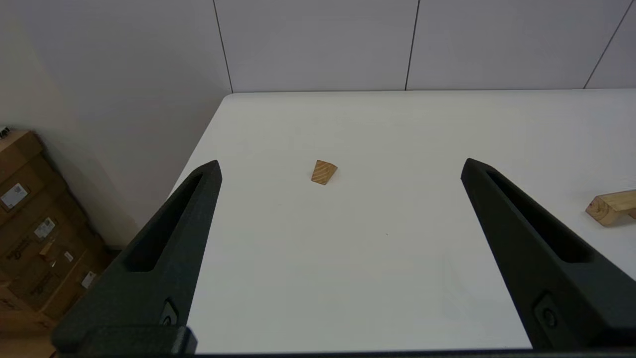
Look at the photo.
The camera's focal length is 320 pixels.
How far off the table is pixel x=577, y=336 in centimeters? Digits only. 25.2
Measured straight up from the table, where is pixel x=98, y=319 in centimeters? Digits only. 26.3
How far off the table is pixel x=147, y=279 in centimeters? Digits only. 26.1
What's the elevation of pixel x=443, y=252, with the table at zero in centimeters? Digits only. 0.0
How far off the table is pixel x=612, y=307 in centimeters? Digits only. 26.0
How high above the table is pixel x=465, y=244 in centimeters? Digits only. 0.0
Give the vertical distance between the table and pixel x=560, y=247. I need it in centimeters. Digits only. 25.4
